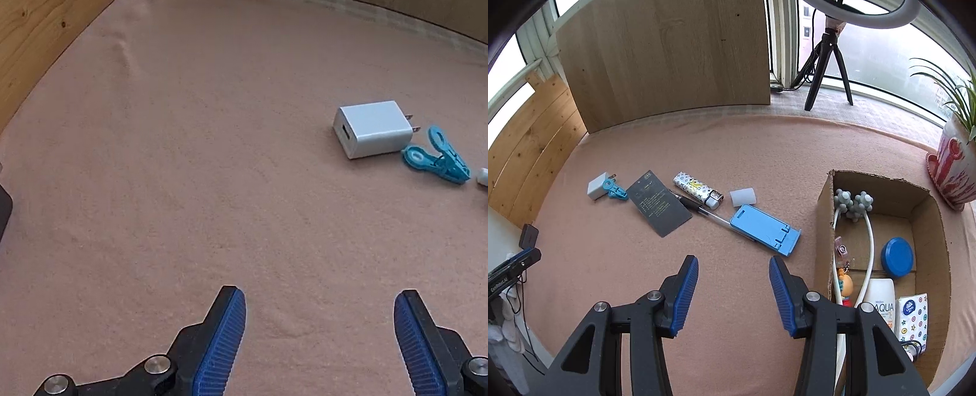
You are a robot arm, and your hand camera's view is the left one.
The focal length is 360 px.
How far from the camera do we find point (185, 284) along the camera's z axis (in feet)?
0.643

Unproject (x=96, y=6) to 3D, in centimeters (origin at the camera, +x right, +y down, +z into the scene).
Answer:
(-16.8, -20.0, 32.6)

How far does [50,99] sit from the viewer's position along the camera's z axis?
0.874 ft

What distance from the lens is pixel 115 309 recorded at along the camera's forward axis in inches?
7.36

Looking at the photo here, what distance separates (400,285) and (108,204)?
0.187m

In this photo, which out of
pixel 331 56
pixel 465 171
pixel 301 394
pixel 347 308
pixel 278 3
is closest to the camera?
pixel 301 394

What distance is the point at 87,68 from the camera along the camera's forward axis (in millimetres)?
286

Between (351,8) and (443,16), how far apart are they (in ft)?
0.384

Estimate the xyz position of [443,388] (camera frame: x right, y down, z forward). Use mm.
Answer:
(42, 42, 62)

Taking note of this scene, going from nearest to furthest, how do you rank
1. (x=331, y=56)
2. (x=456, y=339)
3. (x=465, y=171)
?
(x=456, y=339), (x=465, y=171), (x=331, y=56)

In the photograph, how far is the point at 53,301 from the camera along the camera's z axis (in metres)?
0.187

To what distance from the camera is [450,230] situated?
215 mm

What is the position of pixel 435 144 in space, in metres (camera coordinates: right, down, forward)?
(0.128, -0.037, 0.217)

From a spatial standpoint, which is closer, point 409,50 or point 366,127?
point 366,127

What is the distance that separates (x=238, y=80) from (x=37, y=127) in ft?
0.555

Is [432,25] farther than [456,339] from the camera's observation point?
Yes

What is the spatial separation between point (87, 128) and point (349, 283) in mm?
213

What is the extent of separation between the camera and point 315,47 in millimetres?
309

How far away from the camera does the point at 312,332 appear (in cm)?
18.3

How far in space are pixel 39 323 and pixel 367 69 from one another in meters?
0.320

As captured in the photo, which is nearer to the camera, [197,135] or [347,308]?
[347,308]

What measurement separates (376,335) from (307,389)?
0.162 ft

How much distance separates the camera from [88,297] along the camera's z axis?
0.622 ft
